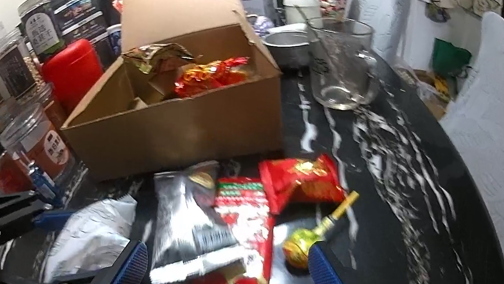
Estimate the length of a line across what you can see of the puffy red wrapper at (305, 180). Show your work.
True size ≈ 6.6 cm
Endpoints: (264, 189), (338, 174)
Size in pixels = √((338 - 264)² + (189 - 174)²) = 76 px
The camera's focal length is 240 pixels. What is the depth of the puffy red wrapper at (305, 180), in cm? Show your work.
Distance from the camera = focal length · true size / size in pixels = 240 · 6.6 / 76 = 20.8 cm
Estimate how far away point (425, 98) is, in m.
1.148
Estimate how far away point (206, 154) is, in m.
0.253
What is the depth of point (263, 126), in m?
0.231
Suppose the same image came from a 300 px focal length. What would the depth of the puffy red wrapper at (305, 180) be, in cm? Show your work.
Distance from the camera = focal length · true size / size in pixels = 300 · 6.6 / 76 = 26.1 cm
